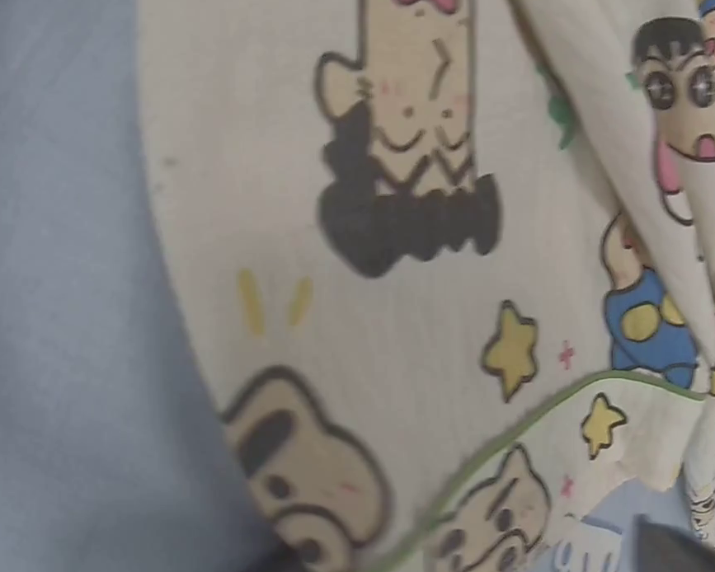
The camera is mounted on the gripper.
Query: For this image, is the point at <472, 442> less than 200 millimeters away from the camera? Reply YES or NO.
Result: YES
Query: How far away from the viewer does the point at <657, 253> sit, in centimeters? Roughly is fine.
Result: about 9 centimeters
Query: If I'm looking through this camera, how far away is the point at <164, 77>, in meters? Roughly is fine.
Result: about 0.06 meters
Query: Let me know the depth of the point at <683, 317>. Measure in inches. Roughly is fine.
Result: about 4 inches
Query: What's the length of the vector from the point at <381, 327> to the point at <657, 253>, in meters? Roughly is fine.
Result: about 0.08 meters
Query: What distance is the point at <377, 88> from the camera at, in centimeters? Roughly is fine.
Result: about 7 centimeters
